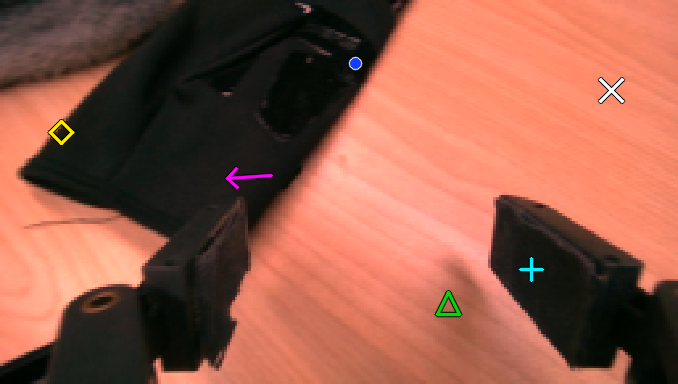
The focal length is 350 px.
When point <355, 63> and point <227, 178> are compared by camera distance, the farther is point <355, 63>.
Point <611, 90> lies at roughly 5.7 inches from the camera.
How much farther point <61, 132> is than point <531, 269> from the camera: 1.8 inches.
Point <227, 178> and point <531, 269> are 3.7 inches apart.
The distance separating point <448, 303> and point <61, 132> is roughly 5.8 inches.
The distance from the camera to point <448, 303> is 4.4 inches.
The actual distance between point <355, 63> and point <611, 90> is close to 4.3 inches.
